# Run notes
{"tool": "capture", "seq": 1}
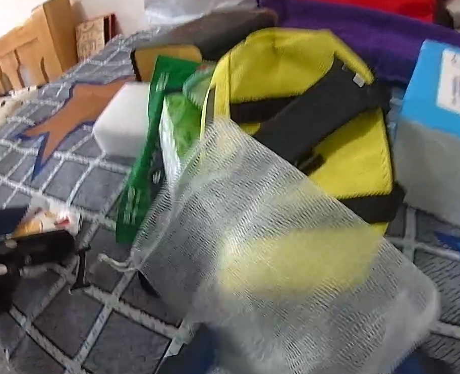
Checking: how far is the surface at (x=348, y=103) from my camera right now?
106 mm

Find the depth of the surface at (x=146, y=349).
122 mm

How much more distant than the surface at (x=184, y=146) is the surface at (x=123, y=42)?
338 mm

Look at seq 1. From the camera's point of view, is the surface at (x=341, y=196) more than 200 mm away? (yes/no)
no

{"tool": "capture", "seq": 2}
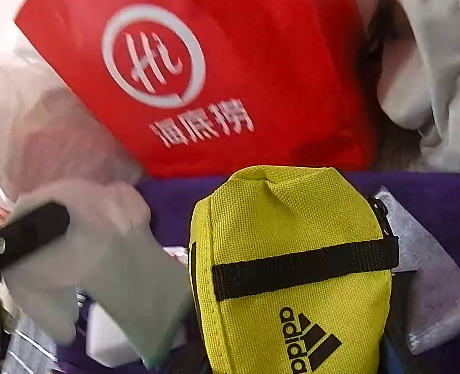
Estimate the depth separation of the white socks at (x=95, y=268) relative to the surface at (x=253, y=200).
52 mm

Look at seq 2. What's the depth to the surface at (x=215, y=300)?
88 mm

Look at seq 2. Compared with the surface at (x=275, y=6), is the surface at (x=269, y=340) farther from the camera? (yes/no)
no

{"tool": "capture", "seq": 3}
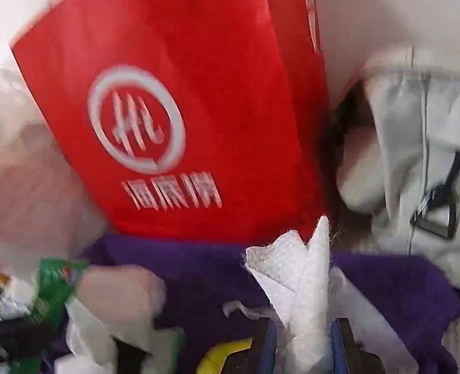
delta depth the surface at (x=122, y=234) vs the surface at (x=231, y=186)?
103 mm

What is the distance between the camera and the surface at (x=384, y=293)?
186 mm

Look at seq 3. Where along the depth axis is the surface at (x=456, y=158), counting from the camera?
152 mm

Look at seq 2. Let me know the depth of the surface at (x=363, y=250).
93 mm

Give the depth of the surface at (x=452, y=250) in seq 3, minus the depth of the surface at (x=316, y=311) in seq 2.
80 mm

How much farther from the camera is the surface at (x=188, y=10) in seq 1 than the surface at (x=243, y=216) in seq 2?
378 mm

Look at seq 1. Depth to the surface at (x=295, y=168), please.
109 mm

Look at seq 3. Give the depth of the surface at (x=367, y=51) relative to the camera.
243 mm

